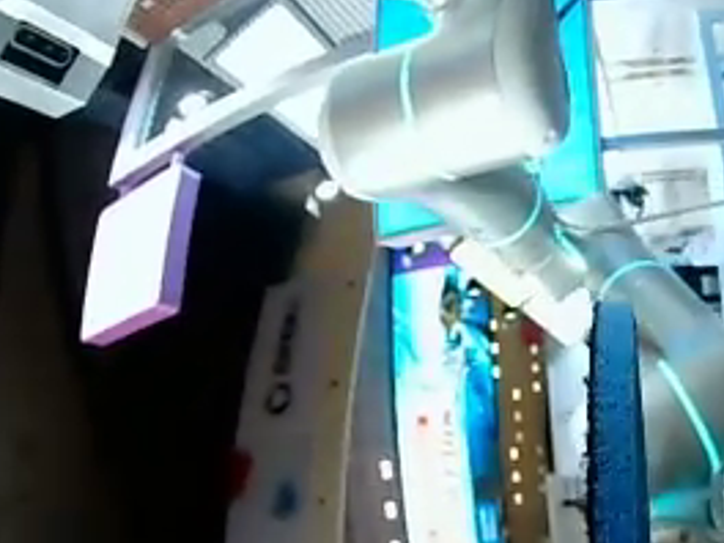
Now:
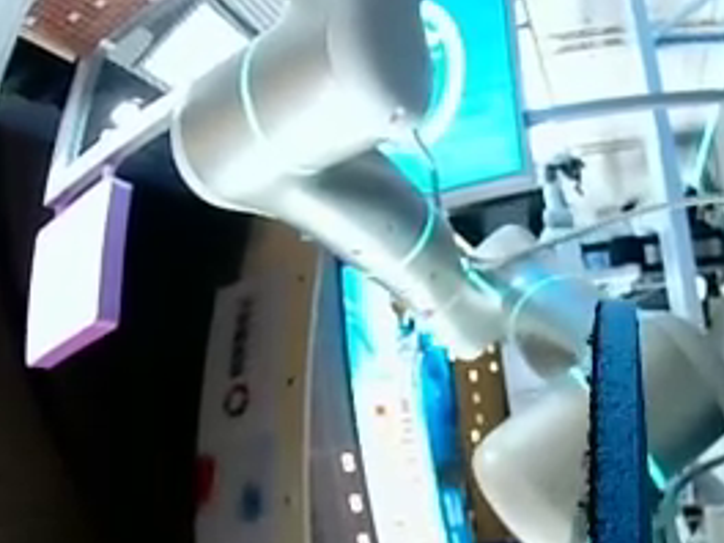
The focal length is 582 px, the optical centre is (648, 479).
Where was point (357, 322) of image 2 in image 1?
[405, 332]
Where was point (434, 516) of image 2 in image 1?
[468, 530]
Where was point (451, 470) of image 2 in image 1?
[488, 485]
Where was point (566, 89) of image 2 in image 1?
[631, 116]
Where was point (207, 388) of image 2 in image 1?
[250, 383]
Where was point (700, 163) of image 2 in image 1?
out of view
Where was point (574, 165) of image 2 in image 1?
[637, 192]
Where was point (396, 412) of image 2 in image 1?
[437, 424]
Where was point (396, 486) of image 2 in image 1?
[432, 497]
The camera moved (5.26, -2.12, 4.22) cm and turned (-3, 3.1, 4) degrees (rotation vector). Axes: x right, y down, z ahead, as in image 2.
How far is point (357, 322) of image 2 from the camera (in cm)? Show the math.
Match in image 1: (405, 332)
Lens distortion: too large to triangulate
Depth by eye ≈ 562.6 cm
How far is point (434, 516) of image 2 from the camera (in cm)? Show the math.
Match in image 1: (468, 530)
Lens distortion: too large to triangulate
Depth by eye ≈ 610.7 cm
